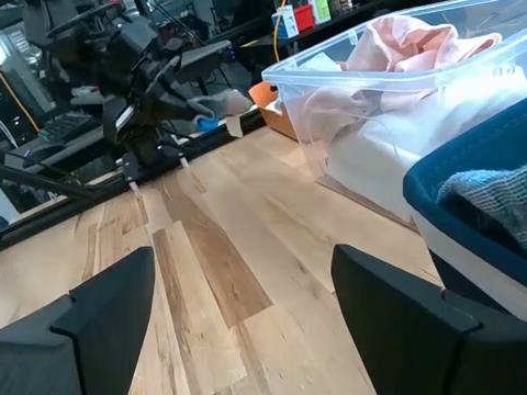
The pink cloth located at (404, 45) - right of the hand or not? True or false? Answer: true
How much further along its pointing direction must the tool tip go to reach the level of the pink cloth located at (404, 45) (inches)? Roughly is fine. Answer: 11
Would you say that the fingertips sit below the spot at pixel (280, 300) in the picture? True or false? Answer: false
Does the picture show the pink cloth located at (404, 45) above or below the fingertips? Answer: above
